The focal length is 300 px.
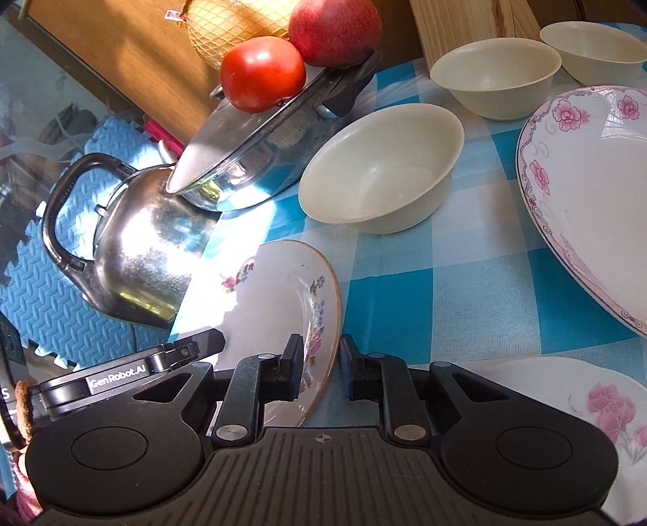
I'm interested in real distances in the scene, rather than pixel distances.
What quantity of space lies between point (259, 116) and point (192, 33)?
0.14 meters

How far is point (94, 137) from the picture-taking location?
1.644 feet

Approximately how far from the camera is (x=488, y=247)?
0.500ft

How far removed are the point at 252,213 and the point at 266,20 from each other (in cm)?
21.3

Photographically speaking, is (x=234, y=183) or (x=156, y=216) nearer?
(x=234, y=183)

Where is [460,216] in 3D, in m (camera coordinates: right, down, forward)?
(0.087, -0.036, 0.174)

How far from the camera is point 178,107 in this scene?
47.7 cm

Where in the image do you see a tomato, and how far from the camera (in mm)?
[263, 73], 187 mm

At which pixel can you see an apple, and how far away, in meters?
[335,30], 0.184 meters

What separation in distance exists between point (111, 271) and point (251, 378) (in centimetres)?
37.5

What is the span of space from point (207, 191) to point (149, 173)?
0.582ft

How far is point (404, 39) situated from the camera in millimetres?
304

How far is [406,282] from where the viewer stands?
0.570 ft

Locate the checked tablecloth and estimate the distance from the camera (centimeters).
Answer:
(436, 299), 15.6 centimeters

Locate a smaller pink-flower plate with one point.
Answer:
[574,401]

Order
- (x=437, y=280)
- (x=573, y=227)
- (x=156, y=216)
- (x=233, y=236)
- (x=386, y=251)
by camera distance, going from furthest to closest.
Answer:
(x=156, y=216)
(x=233, y=236)
(x=386, y=251)
(x=437, y=280)
(x=573, y=227)

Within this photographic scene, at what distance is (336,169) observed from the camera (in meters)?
0.22

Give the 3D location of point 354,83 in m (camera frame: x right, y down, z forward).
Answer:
(0.026, -0.150, 0.206)

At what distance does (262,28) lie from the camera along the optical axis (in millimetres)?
210

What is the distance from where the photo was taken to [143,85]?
427 mm

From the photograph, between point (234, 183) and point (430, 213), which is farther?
point (234, 183)
